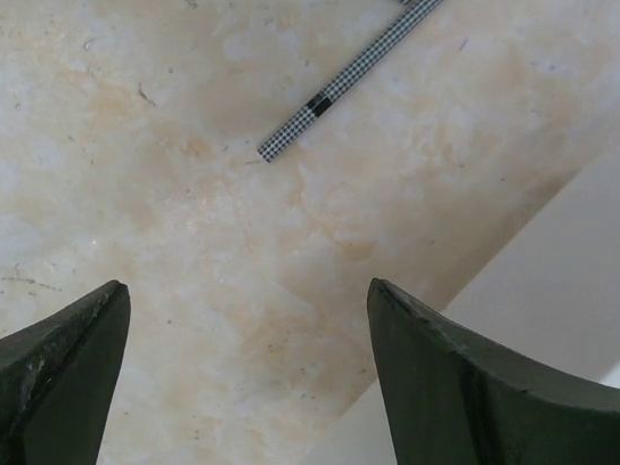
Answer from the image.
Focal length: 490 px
How far apart are the point at (251, 189) and the point at (576, 1) in real space, point to point?
Answer: 20.1 centimeters
For this image, determine the depth of the point at (6, 111).
Answer: 22.5 centimeters
Estimate depth: the point at (576, 1).
Answer: 27.4 centimeters
Which one is farther, camera-wise: the point at (401, 366) or the point at (545, 112)?
Answer: the point at (545, 112)
Length of the straight line joining the point at (401, 366) and the point at (6, 111)?
Answer: 22.0 centimeters
